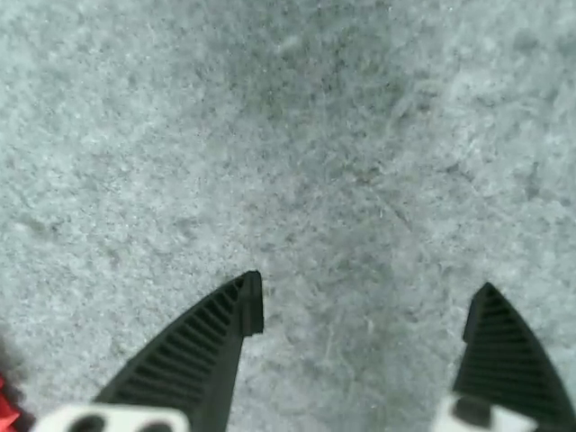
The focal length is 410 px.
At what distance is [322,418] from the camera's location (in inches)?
8.68

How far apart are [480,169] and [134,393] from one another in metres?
0.165

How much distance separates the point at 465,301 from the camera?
0.659ft

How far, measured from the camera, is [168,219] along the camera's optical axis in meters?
0.193

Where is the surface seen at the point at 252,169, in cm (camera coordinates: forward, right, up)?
(18.5, -1.6, 2.2)

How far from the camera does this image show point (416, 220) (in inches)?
7.48

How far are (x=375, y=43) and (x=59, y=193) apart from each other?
0.157 metres

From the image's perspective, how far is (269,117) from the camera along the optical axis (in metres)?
0.179

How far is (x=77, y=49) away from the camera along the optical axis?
17.3cm

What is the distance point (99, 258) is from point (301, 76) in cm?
12.9

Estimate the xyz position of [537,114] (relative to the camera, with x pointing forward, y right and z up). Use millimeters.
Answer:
(176, 108, 44)

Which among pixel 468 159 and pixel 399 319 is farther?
pixel 399 319

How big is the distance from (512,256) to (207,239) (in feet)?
0.477

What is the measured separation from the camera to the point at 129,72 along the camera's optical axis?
17.5 centimetres

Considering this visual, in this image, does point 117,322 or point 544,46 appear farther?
point 117,322

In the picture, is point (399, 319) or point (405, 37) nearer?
point (405, 37)

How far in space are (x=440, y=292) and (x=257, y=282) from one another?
0.115 metres

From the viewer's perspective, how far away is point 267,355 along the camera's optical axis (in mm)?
211

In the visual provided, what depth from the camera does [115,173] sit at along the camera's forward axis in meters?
0.187

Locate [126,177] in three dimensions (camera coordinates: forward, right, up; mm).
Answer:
(188, -74, 18)
